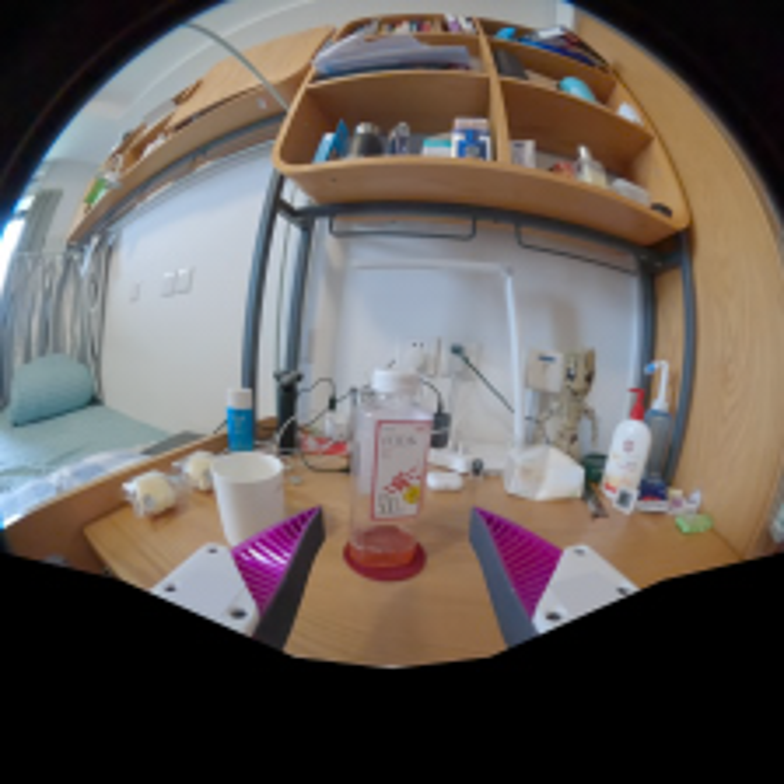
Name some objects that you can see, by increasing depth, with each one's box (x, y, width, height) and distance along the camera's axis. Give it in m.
- white cup: [210, 452, 74, 94]; 0.243 m
- clear plastic bottle: [346, 371, 88, 199]; 0.249 m
- red round coaster: [343, 542, 84, 39]; 0.279 m
- white lotion bottle: [602, 388, 49, 112]; 0.385 m
- white tissue pack: [504, 444, 80, 56]; 0.433 m
- blue spray can: [228, 388, 28, 64]; 0.442 m
- beige figurine: [536, 350, 62, 108]; 0.495 m
- white power adapter: [326, 413, 24, 28]; 0.627 m

